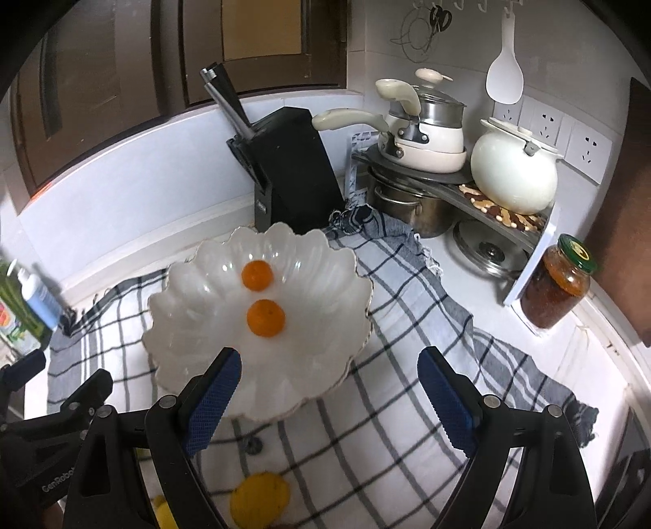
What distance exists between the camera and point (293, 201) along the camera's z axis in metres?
0.402

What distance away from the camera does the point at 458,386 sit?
75 mm

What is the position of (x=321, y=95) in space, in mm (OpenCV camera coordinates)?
(-15, -376, 410)

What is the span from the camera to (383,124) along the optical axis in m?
0.334

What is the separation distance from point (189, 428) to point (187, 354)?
0.254 meters

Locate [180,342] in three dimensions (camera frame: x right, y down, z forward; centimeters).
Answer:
(-19.1, 8.0, 27.5)

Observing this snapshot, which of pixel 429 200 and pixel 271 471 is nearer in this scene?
pixel 271 471

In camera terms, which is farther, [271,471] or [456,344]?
[456,344]

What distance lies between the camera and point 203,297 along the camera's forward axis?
337 mm

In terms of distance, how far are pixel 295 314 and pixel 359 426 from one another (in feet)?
0.549

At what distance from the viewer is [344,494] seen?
0.601ft

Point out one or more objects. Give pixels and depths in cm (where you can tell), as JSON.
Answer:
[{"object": "black knife block", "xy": [293, 171], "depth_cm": 36.5}, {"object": "white kettle", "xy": [514, 171], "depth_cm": 26.4}, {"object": "orange fruit", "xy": [266, 319], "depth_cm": 29.1}, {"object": "white scalloped bowl", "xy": [195, 358], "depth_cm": 27.2}, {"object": "jar", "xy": [558, 280]}]

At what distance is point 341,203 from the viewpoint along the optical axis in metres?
0.467

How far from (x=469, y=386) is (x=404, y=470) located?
0.206 metres

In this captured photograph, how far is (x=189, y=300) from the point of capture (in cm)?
32.1

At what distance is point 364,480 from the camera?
0.194 m

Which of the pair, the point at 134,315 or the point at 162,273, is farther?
the point at 162,273

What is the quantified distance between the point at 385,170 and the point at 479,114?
0.850ft
